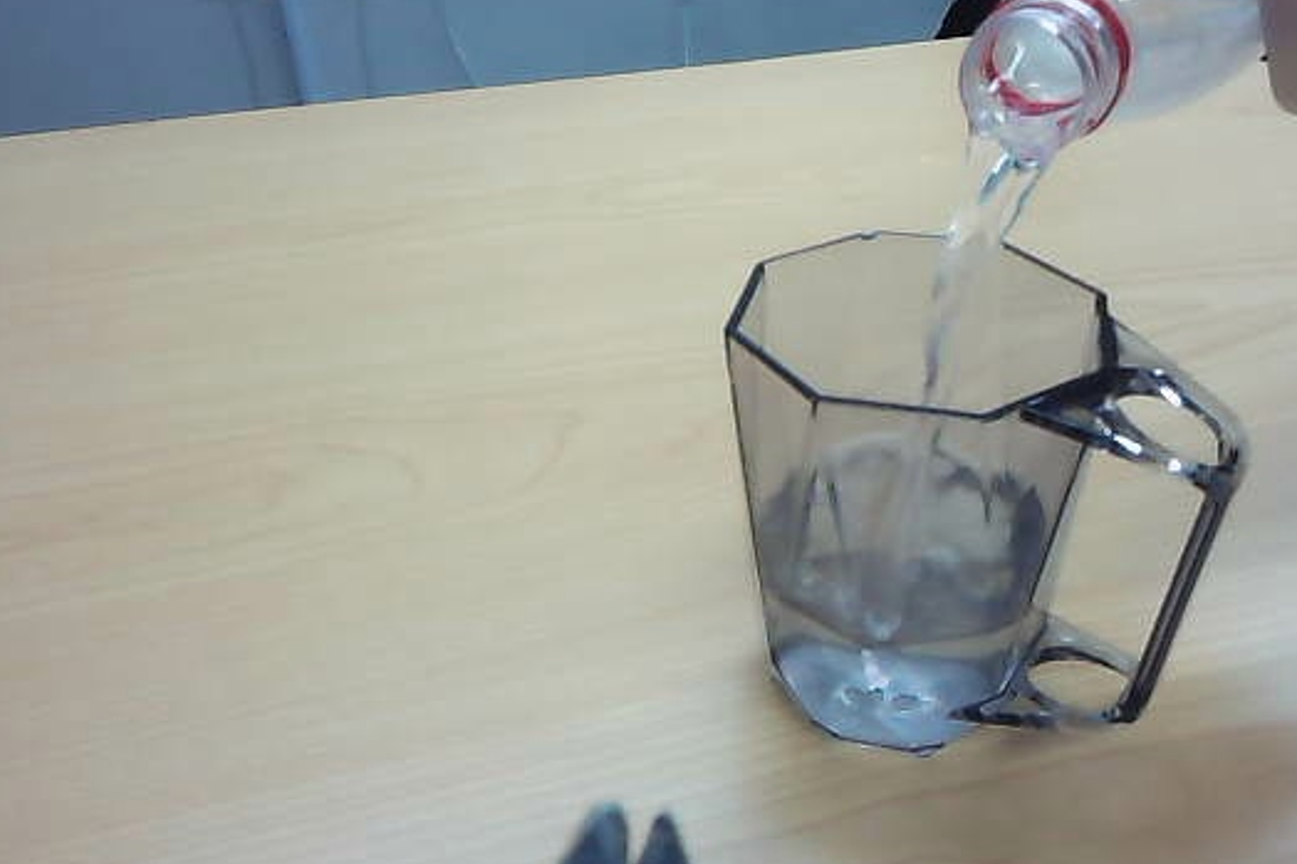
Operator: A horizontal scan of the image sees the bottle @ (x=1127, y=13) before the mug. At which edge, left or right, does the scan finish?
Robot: left
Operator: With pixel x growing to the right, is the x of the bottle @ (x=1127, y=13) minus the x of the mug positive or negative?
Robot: positive
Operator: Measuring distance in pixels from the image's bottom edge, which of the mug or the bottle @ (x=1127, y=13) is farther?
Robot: the bottle
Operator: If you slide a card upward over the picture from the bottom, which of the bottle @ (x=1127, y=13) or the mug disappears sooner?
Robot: the mug
